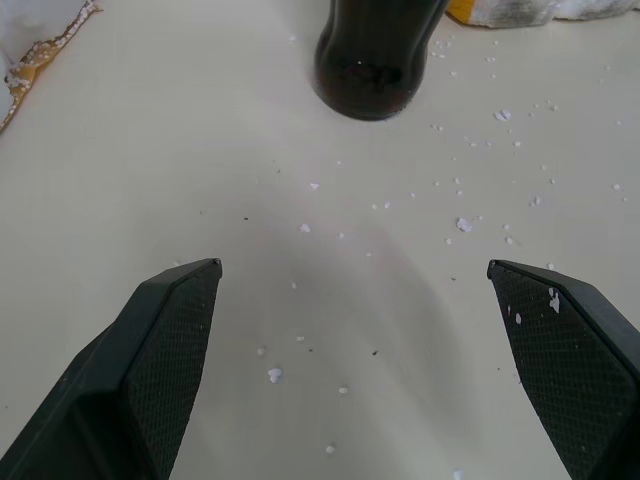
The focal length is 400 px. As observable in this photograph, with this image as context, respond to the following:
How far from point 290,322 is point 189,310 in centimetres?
6.4

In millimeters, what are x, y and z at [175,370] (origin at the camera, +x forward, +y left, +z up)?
(73, 27, -24)

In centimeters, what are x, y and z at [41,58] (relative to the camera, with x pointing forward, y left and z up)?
(19.1, 13.6, 9.0)

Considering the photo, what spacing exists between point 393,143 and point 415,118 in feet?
0.078

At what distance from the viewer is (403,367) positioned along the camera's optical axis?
5.52 inches

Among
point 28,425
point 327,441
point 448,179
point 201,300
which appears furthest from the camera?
point 448,179

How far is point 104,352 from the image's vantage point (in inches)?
2.41

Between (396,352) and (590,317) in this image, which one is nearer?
(590,317)

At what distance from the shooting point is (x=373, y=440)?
0.128 metres

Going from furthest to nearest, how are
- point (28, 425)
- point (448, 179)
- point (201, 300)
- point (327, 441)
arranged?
point (448, 179) > point (327, 441) > point (201, 300) > point (28, 425)

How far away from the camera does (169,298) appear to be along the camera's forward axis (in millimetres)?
73

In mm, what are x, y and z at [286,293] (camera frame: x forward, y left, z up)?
(147, 12, -19)

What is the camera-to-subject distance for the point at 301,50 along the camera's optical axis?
0.718ft

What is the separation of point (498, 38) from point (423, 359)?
22.4cm

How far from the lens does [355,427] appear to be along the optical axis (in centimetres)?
12.9

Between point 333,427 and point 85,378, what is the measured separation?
89mm

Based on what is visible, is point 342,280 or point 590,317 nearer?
point 590,317

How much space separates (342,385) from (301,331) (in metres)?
0.023

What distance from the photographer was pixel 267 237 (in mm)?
157

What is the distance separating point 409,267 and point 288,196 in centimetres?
5.9

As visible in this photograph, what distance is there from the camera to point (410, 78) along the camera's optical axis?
195 mm

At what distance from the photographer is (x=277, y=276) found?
0.491 feet
